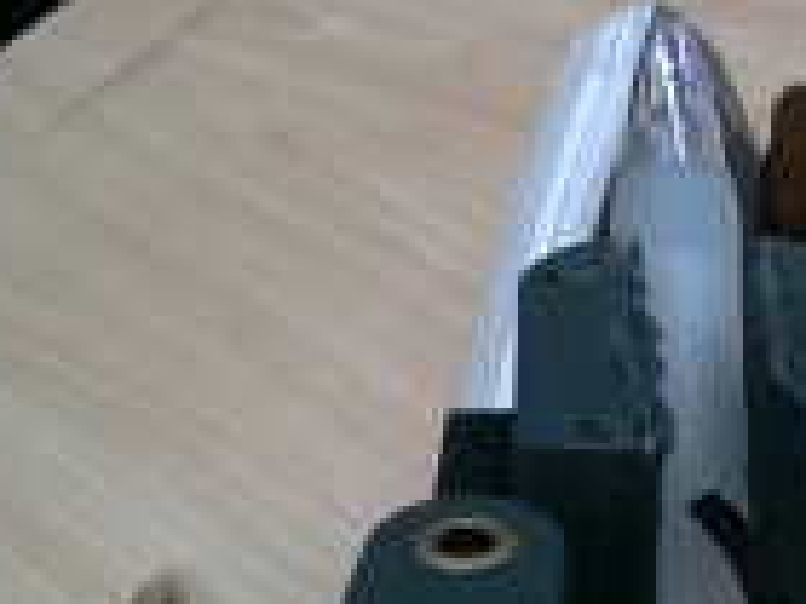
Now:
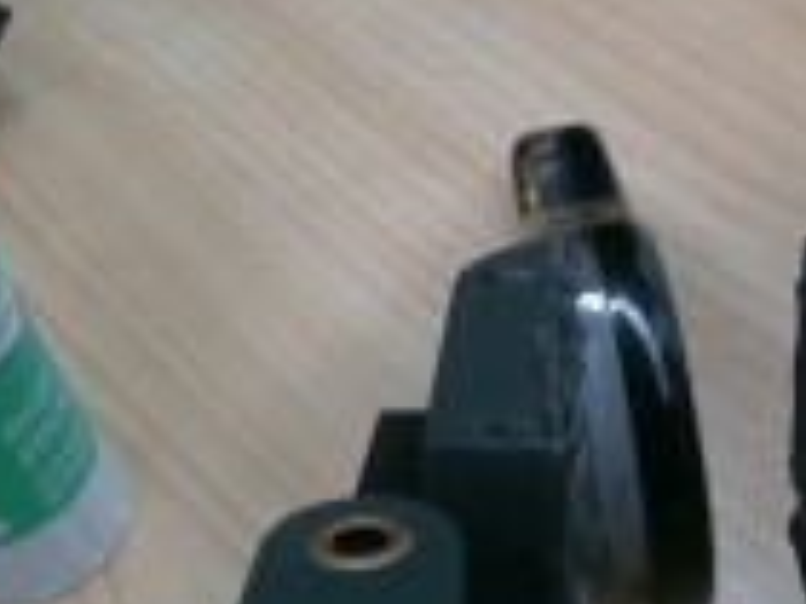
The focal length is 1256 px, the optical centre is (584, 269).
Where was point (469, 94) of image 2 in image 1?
[119, 539]
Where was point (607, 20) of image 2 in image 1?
[214, 445]
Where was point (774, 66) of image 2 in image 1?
[325, 464]
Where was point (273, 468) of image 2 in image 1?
out of view
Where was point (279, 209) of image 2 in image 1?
out of view
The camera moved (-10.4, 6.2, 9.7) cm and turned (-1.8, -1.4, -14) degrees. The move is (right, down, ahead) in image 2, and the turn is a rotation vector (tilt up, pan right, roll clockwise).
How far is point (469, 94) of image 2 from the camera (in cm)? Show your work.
In image 1: (119, 539)
Lens distortion: small
Corrected for the turn = (119, 539) rotated by (1.8, 1.4, 14) degrees = (110, 381)
Shift in x = 110 - 469 = -359 px
Pixels from centre = 110 - 584 = -474 px
Depth = (focal length · move right - pixels from centre · move ahead) / shift = (1256 · (-10.4) - (-474) · 9.7) / (-359) = (-13062.4 - (-4597.8)) / (-359) = -8464.6 / (-359) = 23.6 cm
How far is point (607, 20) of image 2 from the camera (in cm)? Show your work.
In image 1: (214, 445)
Lens distortion: small
Corrected for the turn = (214, 445) rotated by (1.8, 1.4, 14) degrees = (221, 314)
Shift in x = 221 - 607 = -386 px
Pixels from centre = 221 - 584 = -363 px
Depth = (focal length · move right - pixels from centre · move ahead) / shift = (1256 · (-10.4) - (-363) · 9.7) / (-386) = (-13062.4 - (-3521.1)) / (-386) = -9541.3 / (-386) = 24.7 cm
